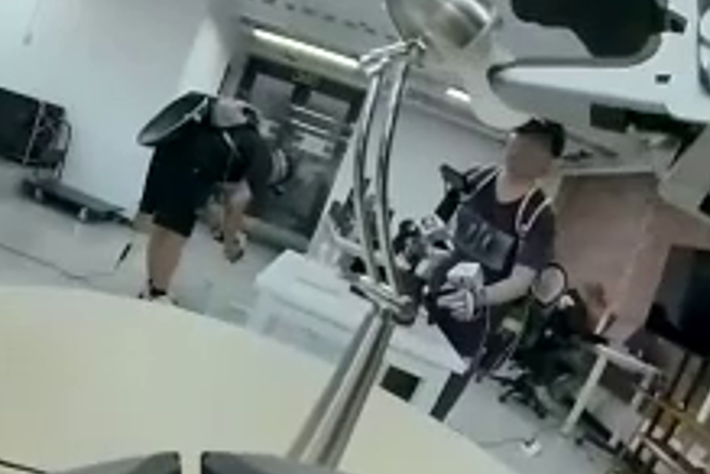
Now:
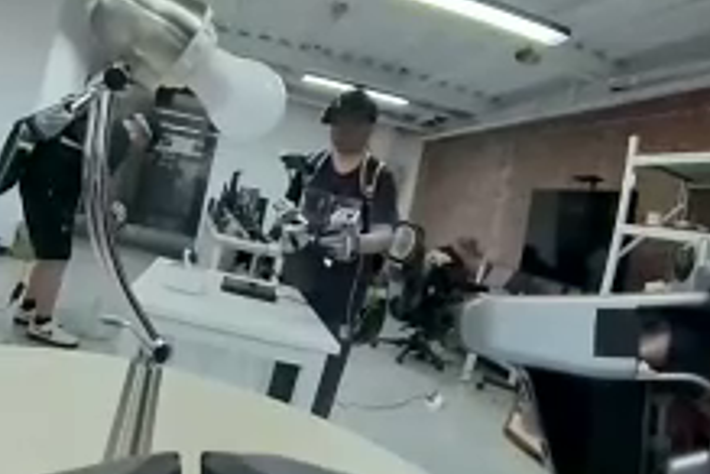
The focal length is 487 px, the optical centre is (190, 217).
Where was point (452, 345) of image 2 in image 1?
[558, 395]
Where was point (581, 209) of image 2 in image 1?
out of view
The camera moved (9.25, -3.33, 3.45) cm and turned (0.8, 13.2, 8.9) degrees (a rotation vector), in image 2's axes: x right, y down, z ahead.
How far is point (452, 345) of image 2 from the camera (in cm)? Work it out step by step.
Match in image 1: (558, 395)
Lens distortion: too large to triangulate
Depth ~ 426.5 cm
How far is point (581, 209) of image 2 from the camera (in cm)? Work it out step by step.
Match in image 1: out of view, so can't triangulate
Depth ~ 320.2 cm
